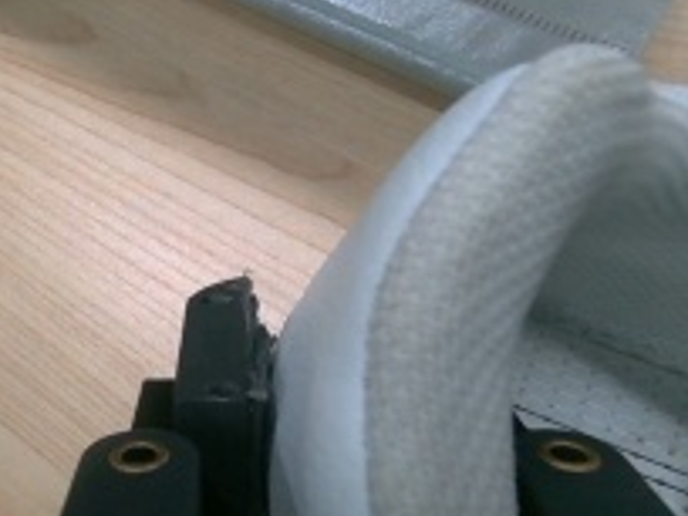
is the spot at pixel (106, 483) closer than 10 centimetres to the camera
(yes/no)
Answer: Yes.
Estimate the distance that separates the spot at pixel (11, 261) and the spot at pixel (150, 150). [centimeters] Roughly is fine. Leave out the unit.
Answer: 4
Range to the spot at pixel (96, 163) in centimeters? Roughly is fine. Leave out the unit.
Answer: 18
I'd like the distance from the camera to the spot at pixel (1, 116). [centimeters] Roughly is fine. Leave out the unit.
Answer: 19
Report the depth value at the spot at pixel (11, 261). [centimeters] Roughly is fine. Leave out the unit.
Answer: 17
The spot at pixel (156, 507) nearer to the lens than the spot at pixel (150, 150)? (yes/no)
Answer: Yes.
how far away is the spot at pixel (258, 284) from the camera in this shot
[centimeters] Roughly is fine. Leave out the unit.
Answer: 17
